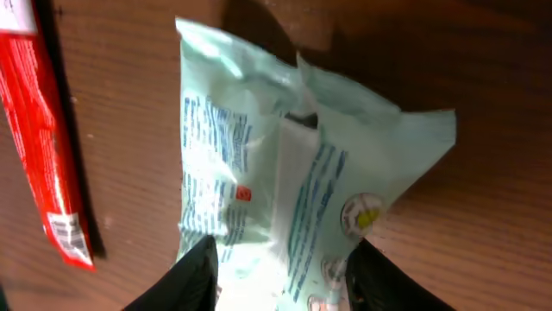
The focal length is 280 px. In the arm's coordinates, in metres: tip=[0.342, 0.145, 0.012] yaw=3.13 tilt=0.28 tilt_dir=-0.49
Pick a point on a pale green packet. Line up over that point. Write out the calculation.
Pale green packet: at (260, 164)
Where the gripper would land: (272, 257)
Gap right in the picture ≈ -0.003 m
Gap up in the picture ≈ 0.034 m
Picture right, in the arm's axes = (cos(yaw), sin(yaw)) = (cos(3.13), sin(3.13)) = (-1.000, 0.012)
Picture up, in the arm's axes = (-sin(yaw), cos(yaw)) = (-0.012, -1.000)
Move = gap right * picture right + gap up * picture up = -0.003 * (-1.000, 0.012) + 0.034 * (-0.012, -1.000) = (0.003, -0.034) m
Goal = tip + move = (0.342, 0.145) + (0.003, -0.034) = (0.345, 0.111) m
Distance to move = sqrt(0.003^2 + (-0.034)^2) = 0.034 m
Already lined up (within 0.02 m)? 0.034 >= 0.02, so no
